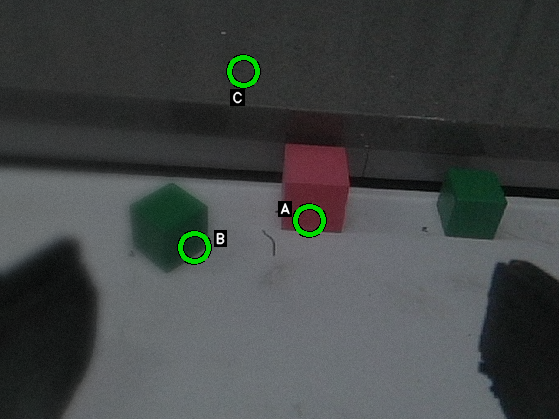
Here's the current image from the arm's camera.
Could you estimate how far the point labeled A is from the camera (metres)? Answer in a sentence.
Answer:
Its depth is about 0.568 m.
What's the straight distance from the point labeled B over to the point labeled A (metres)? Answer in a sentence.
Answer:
That's roughly 0.110 m.
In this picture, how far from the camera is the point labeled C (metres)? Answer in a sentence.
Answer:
The point labeled C sits about 0.615 m away.
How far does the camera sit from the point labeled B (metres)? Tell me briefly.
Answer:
About 0.539 m.
